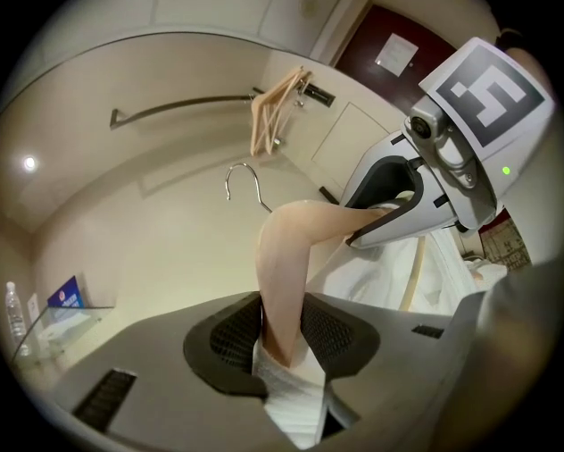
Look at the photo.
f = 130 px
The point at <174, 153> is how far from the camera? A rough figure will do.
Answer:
The point at <174, 153> sits about 55 cm away.
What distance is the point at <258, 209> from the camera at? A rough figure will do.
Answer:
That's 57 cm.
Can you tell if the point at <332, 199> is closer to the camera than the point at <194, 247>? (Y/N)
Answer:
N
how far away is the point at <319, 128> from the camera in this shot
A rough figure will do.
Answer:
Roughly 60 cm.
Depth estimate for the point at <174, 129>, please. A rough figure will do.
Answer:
It's about 52 cm away.
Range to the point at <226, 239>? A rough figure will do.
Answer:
The point at <226, 239> sits about 47 cm away.
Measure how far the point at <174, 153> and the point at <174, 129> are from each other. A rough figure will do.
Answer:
Somewhere around 15 cm.
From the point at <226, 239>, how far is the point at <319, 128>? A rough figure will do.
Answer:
Approximately 70 cm.
